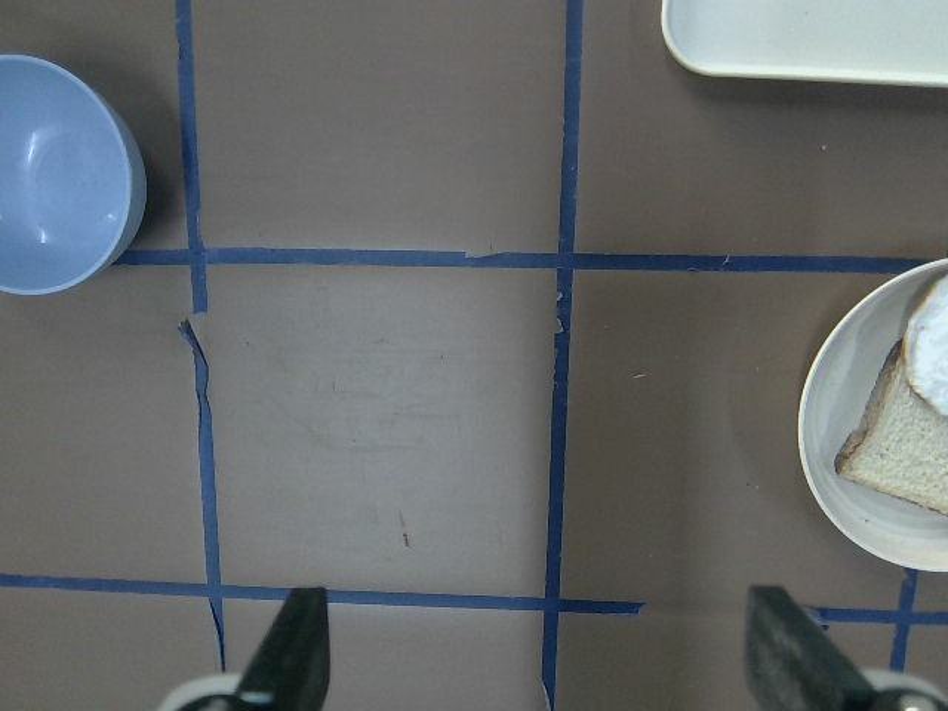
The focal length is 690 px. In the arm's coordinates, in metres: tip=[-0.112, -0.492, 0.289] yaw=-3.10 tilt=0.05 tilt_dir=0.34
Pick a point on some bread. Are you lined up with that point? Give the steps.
Bread: pixel (896, 452)
Where the gripper would land: (521, 387)
Error right in the image ≈ 0.235 m
Error up in the image ≈ -0.042 m
Image right, in the arm's axes = (cos(yaw), sin(yaw)) = (cos(-3.10), sin(-3.10)) = (-0.999, -0.042)
Image up, in the arm's axes = (-sin(yaw), cos(yaw)) = (0.042, -0.999)
Move = error right * image right + error up * image up = 0.235 * (-0.999, -0.042) + (-0.042) * (0.042, -0.999) = (-0.237, 0.032) m
Target = tip + move = (-0.112, -0.492) + (-0.237, 0.032) = (-0.349, -0.460) m
Distance to move = sqrt((-0.237)^2 + 0.032^2) = 0.239 m
Lined up (within 0.02 m)? 0.239 >= 0.02, so no
